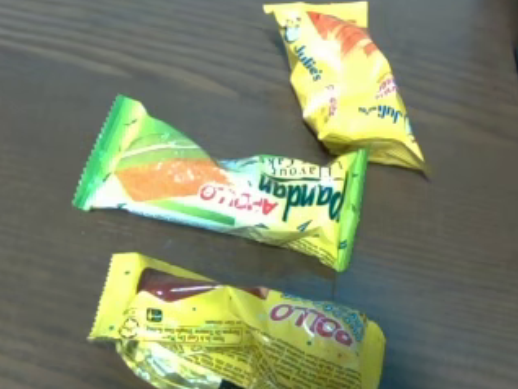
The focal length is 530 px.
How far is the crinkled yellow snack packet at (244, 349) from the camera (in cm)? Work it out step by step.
Real size ~ 10.3 cm
Opposite edges: (97, 313), (378, 383)
Apparent size = sqrt((378 - 97)**2 + (383 - 313)**2) = 290 px
Distance = focal length * real size / apparent size = 530 * 10.3 / 290 = 18.8 cm
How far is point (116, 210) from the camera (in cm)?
24.0
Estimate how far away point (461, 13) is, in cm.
35.6
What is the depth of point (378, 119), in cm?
25.4
